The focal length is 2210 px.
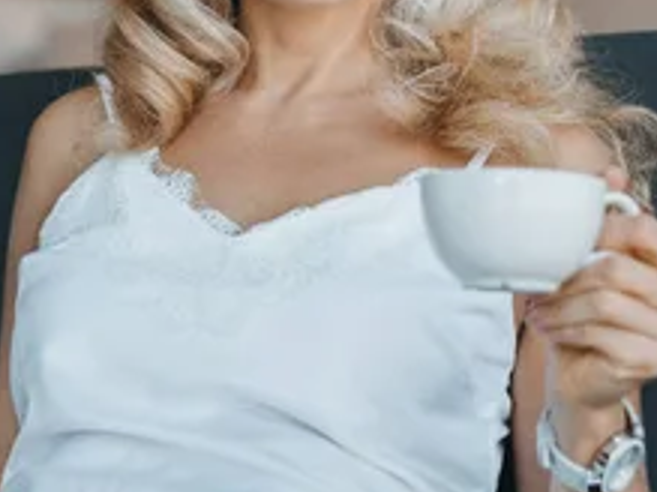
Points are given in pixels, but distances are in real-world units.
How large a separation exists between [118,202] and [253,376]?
22 cm

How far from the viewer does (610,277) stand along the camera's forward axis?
3.70 feet

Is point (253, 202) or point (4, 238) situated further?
point (4, 238)

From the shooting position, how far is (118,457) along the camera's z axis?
1.39 meters

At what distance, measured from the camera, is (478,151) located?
4.94 ft

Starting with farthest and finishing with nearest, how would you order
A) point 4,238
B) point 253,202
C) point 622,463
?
point 4,238
point 253,202
point 622,463

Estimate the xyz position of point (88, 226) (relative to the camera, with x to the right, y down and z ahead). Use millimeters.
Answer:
(-169, -14, 1558)

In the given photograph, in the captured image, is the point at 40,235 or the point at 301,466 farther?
the point at 40,235

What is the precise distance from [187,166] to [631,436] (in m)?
0.46

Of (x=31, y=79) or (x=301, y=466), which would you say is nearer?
(x=301, y=466)

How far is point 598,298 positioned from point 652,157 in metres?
0.46

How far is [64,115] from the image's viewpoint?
5.61ft

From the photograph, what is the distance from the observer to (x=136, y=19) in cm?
171

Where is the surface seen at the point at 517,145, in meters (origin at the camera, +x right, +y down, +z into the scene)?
(0.13, -0.07, 1.50)

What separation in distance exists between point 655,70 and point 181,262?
387mm

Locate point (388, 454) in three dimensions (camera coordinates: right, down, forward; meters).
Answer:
(0.04, 0.13, 1.38)

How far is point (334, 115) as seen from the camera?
161 cm

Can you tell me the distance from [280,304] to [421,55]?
0.94 ft

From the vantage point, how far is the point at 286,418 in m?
1.37

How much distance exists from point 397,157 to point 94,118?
0.27m

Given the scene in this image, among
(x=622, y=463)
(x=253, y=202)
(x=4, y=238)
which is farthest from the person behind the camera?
(x=4, y=238)

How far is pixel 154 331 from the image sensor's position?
1.41 meters

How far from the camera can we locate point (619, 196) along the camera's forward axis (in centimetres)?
110
